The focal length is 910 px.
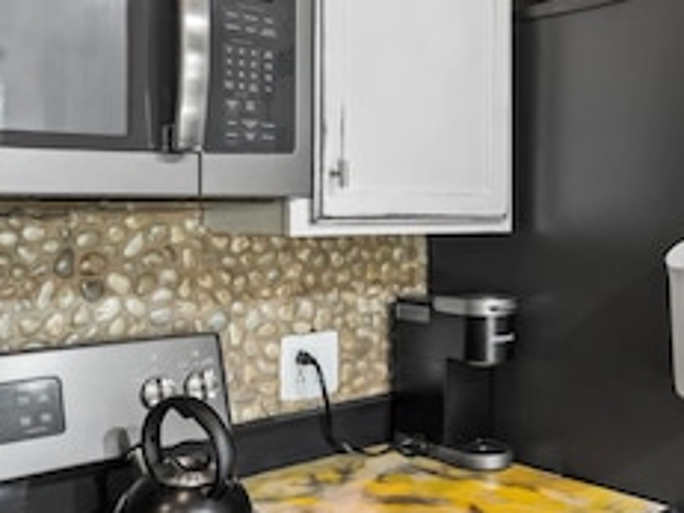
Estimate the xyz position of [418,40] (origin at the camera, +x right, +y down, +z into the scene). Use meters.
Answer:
(0.13, -0.35, 1.45)

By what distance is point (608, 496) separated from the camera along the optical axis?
1.46 meters

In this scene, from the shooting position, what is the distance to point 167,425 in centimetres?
149

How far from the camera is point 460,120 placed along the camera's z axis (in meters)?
1.52

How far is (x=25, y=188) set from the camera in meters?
1.09

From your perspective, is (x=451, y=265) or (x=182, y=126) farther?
(x=451, y=265)

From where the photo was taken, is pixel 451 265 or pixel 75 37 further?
pixel 451 265

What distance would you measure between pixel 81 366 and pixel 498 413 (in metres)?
0.75

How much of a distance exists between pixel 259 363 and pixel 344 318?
0.20 meters

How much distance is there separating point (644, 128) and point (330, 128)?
505 millimetres

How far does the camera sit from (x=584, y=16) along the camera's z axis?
151cm

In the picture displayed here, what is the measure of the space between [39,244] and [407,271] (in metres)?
0.71

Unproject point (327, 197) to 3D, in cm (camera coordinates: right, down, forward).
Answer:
(-1, -9, 137)

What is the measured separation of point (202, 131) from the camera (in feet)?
3.83

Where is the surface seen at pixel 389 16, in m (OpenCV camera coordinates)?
(0.08, -0.38, 1.41)

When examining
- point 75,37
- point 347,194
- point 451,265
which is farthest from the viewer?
point 451,265

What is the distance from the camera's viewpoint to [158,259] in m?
1.58

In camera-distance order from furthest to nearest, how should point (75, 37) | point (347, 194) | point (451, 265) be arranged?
point (451, 265) > point (347, 194) > point (75, 37)

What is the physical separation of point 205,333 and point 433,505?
46 centimetres

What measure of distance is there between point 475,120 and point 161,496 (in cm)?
76

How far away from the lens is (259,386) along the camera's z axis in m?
1.70

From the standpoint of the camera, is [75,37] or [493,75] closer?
[75,37]

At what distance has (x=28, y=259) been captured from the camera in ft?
4.81
